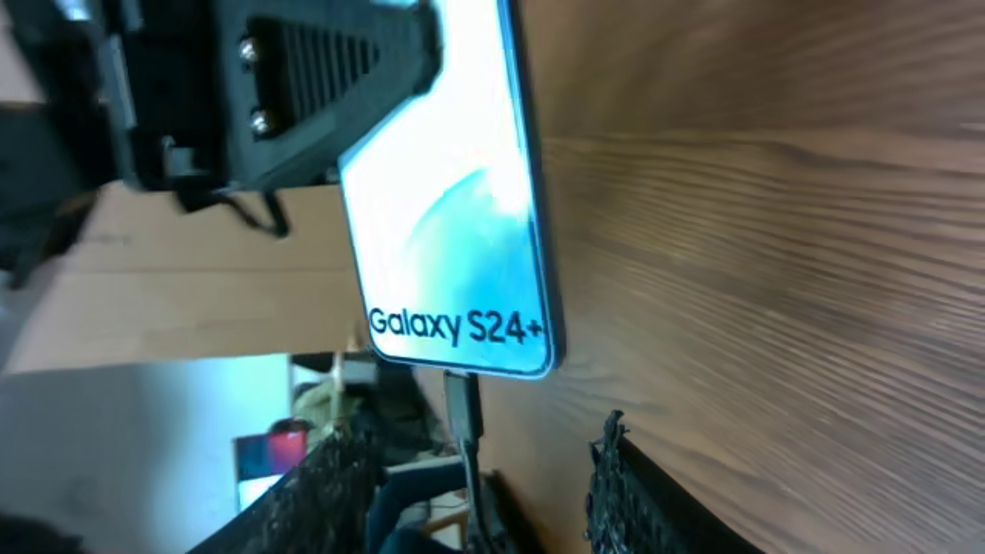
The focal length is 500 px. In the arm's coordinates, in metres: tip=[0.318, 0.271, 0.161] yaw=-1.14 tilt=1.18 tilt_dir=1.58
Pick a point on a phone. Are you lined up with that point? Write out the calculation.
Phone: pixel (442, 179)
Where the gripper would land if lowered vertically: (971, 374)
Gap right in the picture: about -0.041 m
Gap up in the picture: about 0.059 m
Picture right, in the arm's axes = (cos(yaw), sin(yaw)) = (cos(-1.14), sin(-1.14)) = (0.418, -0.909)
Picture up, in the arm's axes = (-sin(yaw), cos(yaw)) = (0.909, 0.418)
Move = gap right * picture right + gap up * picture up = -0.041 * (0.418, -0.909) + 0.059 * (0.909, 0.418) = (0.036, 0.062) m
Target = tip + move = (0.318, 0.271) + (0.036, 0.062) = (0.354, 0.333) m
Distance to move = sqrt(0.036^2 + 0.062^2) = 0.072 m
Lined up (within 0.02 m)? 0.072 >= 0.02, so no
